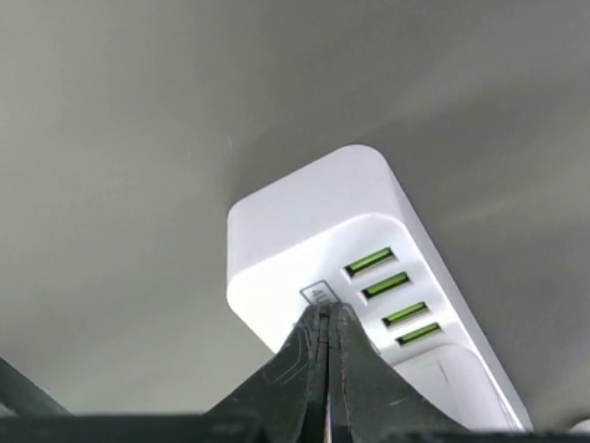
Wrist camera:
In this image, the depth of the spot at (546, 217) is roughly 0.172 m.
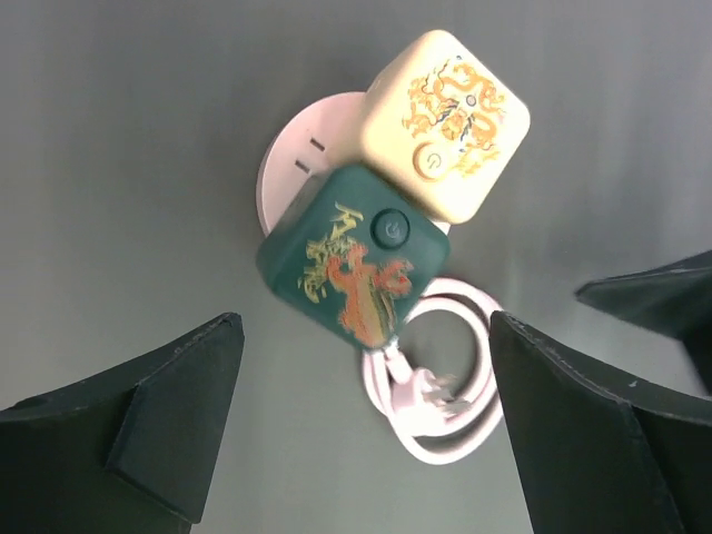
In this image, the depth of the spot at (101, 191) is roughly 0.211 m.
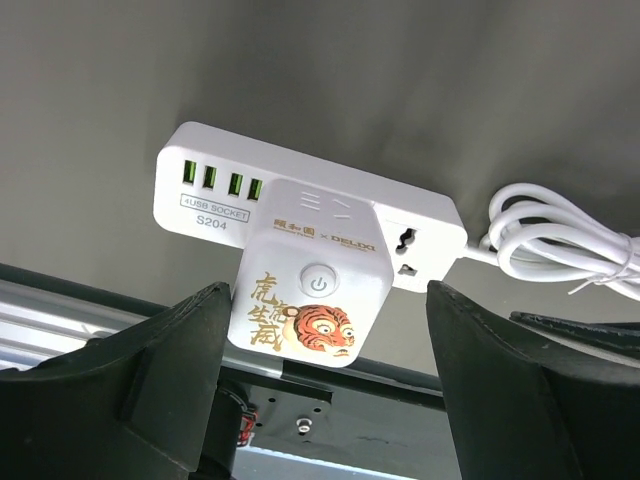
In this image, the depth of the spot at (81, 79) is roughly 0.189 m.
